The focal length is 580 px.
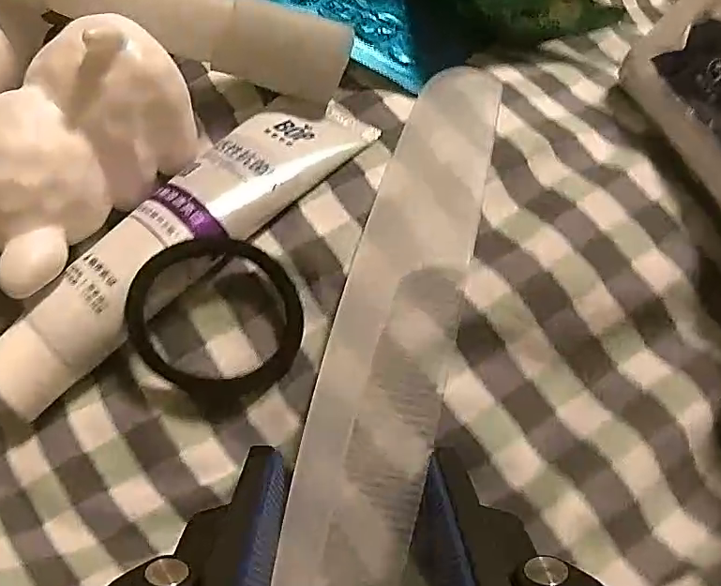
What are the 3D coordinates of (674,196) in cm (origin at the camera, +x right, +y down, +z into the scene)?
(8.2, -2.6, 13.4)

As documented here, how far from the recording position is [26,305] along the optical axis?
0.382 ft

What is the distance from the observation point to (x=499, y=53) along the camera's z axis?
6.91 inches

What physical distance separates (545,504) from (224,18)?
14.4cm

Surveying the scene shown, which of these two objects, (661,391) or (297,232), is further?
(297,232)

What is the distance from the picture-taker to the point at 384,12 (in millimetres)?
174

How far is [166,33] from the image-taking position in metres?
0.138

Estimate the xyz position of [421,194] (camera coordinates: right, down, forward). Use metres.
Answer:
(0.015, -0.024, 0.142)

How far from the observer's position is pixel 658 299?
0.125 m

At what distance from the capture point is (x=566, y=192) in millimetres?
139

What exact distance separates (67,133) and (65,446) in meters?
0.072

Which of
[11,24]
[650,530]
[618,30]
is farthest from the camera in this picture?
[618,30]

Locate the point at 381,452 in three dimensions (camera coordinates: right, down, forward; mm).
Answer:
(4, 33, 117)

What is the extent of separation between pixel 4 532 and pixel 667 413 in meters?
0.151

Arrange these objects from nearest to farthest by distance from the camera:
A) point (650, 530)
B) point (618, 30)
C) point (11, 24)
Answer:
point (650, 530) < point (11, 24) < point (618, 30)

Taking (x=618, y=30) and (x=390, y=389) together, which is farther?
(x=618, y=30)

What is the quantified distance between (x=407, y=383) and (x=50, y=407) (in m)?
0.083

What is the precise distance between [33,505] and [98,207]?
7.1 cm

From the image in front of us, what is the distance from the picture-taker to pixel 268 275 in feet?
0.436

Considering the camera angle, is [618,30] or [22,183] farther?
[618,30]

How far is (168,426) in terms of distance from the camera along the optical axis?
0.403 ft

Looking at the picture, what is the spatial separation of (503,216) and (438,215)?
1.7cm

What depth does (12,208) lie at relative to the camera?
112mm
